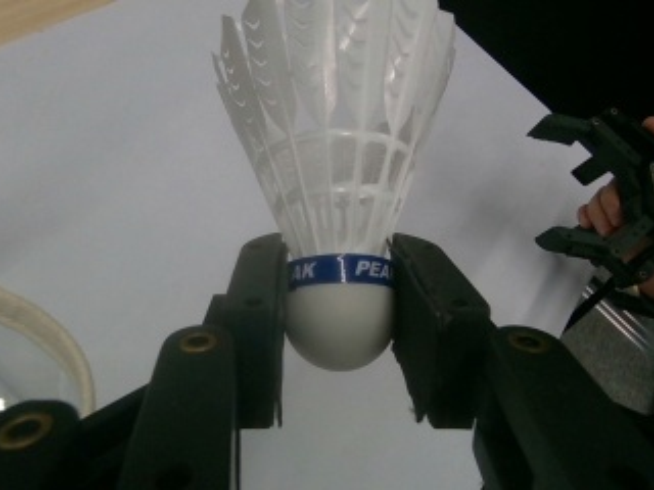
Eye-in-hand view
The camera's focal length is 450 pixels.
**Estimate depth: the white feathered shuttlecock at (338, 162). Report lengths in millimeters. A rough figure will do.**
It's about 80mm away.

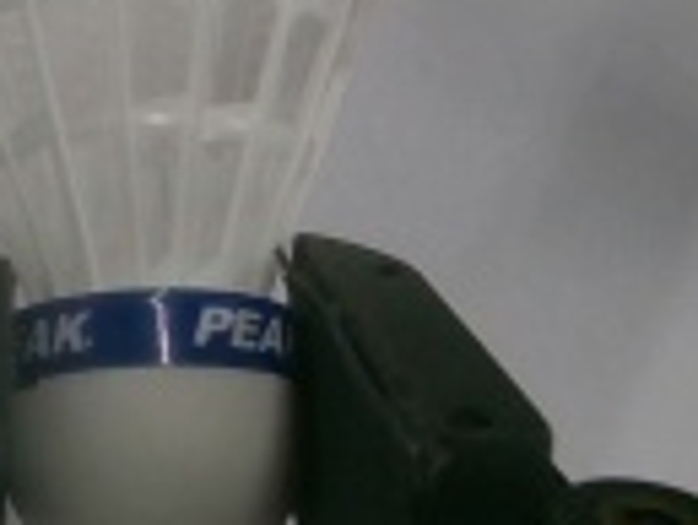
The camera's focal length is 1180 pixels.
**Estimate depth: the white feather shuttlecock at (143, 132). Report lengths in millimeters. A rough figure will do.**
It's about 81mm away.

